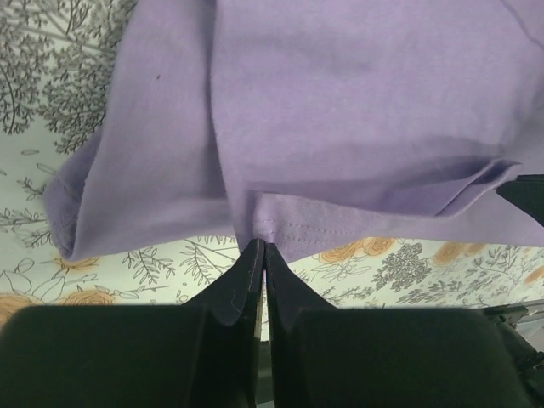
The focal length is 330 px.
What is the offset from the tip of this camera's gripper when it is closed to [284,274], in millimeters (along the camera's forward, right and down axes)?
(-50, 7, 2)

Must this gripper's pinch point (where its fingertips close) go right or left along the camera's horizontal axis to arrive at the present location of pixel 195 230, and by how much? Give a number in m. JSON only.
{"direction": "left", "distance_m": 0.037}

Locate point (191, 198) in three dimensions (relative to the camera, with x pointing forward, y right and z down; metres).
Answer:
(0.161, -0.036, -0.004)

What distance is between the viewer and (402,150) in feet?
0.65

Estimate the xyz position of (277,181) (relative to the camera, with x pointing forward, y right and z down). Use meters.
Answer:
(0.170, 0.006, -0.013)

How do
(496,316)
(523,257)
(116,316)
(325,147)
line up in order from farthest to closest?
1. (496,316)
2. (523,257)
3. (325,147)
4. (116,316)

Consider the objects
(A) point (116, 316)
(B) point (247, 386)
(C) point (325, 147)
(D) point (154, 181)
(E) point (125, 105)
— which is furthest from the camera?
(C) point (325, 147)

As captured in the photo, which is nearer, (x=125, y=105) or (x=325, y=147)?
(x=125, y=105)

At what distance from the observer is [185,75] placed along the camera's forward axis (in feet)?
0.43

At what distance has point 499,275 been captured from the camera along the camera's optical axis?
422 millimetres

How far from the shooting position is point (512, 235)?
1.154 feet

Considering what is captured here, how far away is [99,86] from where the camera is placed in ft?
0.42

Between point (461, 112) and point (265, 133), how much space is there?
0.13 m

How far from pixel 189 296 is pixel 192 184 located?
0.10 metres

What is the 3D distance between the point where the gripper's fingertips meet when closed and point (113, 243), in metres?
0.07

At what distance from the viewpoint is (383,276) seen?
307 millimetres

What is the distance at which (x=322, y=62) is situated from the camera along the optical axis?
150 millimetres

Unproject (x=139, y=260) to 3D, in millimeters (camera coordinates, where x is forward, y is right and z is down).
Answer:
(188, -71, 30)

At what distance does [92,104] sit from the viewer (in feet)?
0.43

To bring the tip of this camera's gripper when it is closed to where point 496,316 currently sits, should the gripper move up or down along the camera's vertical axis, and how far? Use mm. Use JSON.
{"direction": "down", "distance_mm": 150}

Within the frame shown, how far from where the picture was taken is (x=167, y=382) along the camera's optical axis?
0.03m

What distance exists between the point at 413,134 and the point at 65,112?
0.18 m

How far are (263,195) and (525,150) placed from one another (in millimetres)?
206

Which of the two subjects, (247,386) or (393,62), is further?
(393,62)

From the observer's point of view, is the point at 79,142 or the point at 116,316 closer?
the point at 116,316

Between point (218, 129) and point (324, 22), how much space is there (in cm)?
6.3
